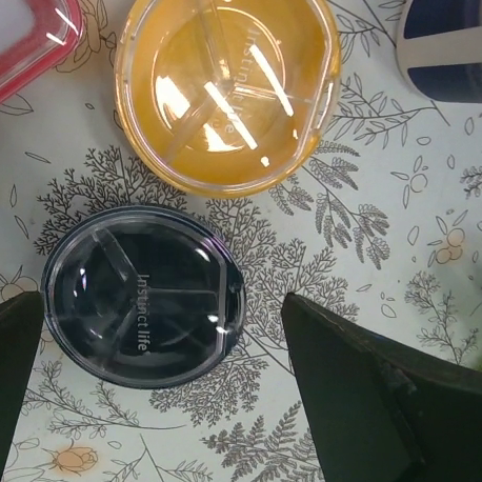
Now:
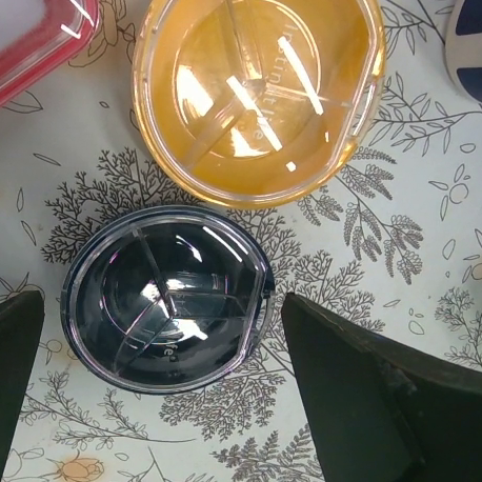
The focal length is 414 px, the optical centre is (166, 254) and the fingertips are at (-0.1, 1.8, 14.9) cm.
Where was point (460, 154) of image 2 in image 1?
[417, 146]
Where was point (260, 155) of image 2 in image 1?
[234, 150]
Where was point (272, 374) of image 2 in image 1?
[255, 359]
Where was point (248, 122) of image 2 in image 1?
[221, 119]
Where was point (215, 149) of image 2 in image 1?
[191, 144]
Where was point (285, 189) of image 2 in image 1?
[258, 179]
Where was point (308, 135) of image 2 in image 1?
[277, 130]
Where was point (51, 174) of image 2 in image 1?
[41, 171]
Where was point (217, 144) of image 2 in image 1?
[193, 139]
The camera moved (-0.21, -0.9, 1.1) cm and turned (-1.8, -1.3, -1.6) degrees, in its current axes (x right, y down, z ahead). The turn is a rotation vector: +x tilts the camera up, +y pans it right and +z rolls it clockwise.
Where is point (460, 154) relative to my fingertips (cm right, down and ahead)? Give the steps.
Same point in image 1: (417, 146)
Lens distortion: small
Without the rotation = (417, 146) rotated by (1.8, 1.3, 1.6) degrees = (435, 138)
Disparity in x = 435 − 460 = -25 px
Pixels from centre = 435 − 166 = 269 px
Depth = (focal length × move right − pixels from centre × move ahead) ÷ disparity = (414 × (-0.21) − 269 × 1.1) ÷ (-25) = (-86.94 − 295.9) ÷ (-25) = -382.84 ÷ (-25) = 15.3 cm
Right of the camera ≈ 11.0 cm
Down from the camera ≈ -3.8 cm
Offset = (right, down, depth) − fingertips = (11.0, -3.8, 15.3) − (-0.1, 1.8, 14.9) = (11.1, -5.6, 0.4) cm
Between the fingers? no
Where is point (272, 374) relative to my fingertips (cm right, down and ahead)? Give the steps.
Same point in image 1: (255, 359)
Lens distortion: small
Without the rotation = (255, 359) rotated by (1.8, 1.3, 1.6) degrees = (261, 348)
Disparity in y = 348 − 374 = -26 px
Pixels from centre = 348 − 254 = 94 px
Depth = (focal length × move down − pixels from centre × move ahead) ÷ disparity = (414 × (-0.9) − 94 × 1.1) ÷ (-26) = (-372.6 − 103.4) ÷ (-26) = -476 ÷ (-26) = 18.3 cm
Right of the camera = (x − centre x) × depth ÷ focal length = (272 − 166) × 18.3 ÷ 414 = 4.7 cm
Down from the camera = (y − centre y) × depth ÷ focal length = (374 − 254) × 18.3 ÷ 414 = 5.3 cm
Offset = (right, down, depth) − fingertips = (4.7, 5.3, 18.3) − (-0.1, 1.8, 14.9) = (4.8, 3.5, 3.4) cm
Between the fingers? no
